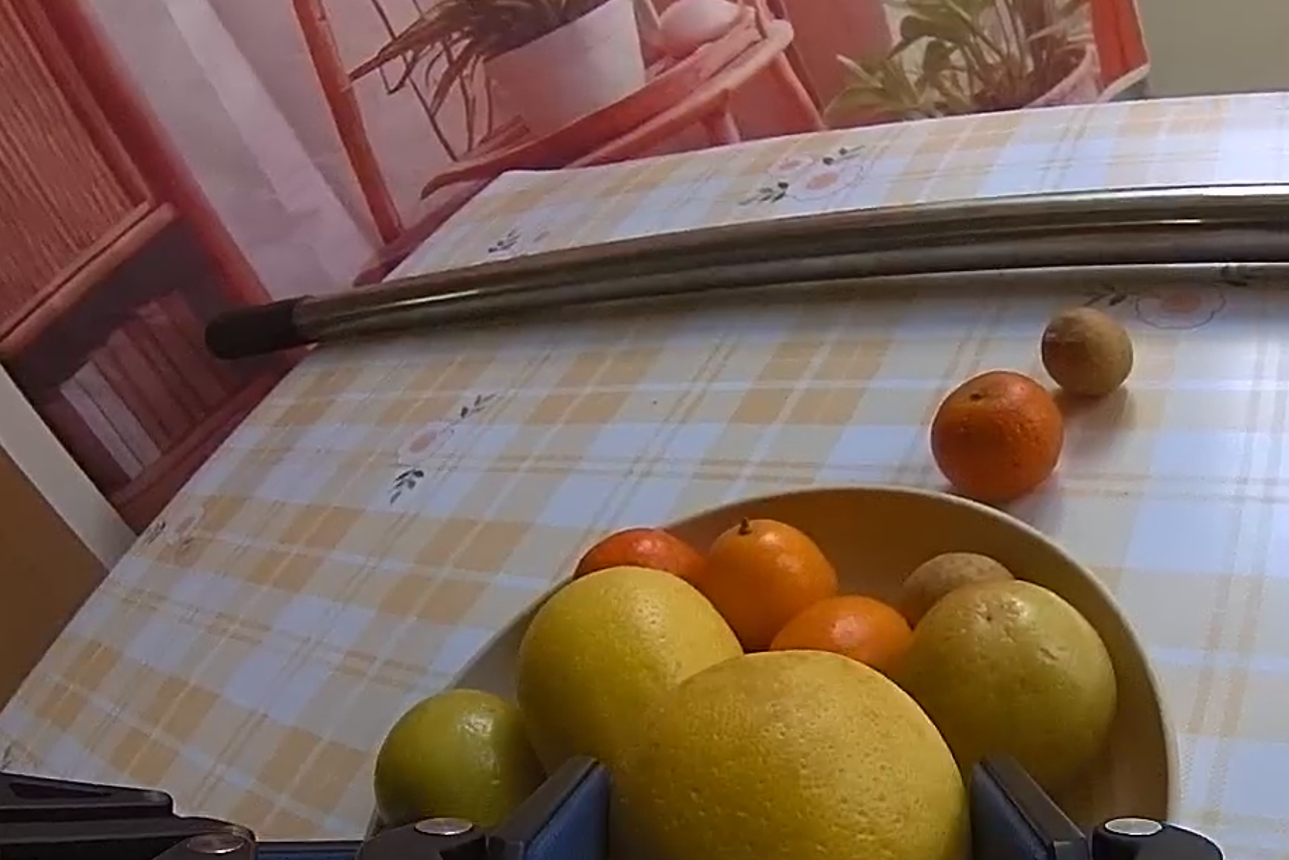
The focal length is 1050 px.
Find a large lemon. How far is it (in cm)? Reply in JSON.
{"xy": [787, 810], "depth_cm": 11.6}
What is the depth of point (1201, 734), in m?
0.22
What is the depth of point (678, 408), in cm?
39.7
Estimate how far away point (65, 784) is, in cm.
20.1
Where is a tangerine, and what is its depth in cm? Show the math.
Pixel: (997, 434)
Edge pixels: (939, 468), (1055, 404)
Apparent size = √((1055 − 939)² + (468 − 404)²) = 132 px
True size ≈ 3.7 cm
Depth = focal length × true size / apparent size = 1050 × 3.7 / 132 = 29.4 cm
